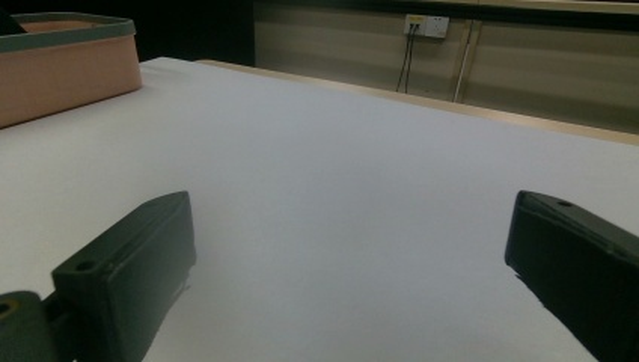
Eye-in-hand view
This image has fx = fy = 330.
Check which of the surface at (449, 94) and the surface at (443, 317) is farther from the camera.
The surface at (449, 94)

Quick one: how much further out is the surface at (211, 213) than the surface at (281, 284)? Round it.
Around 2 inches

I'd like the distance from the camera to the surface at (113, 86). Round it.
Around 17 inches

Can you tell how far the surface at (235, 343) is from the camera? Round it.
Around 6 inches

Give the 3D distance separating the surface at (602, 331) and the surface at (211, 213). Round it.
Around 9 inches

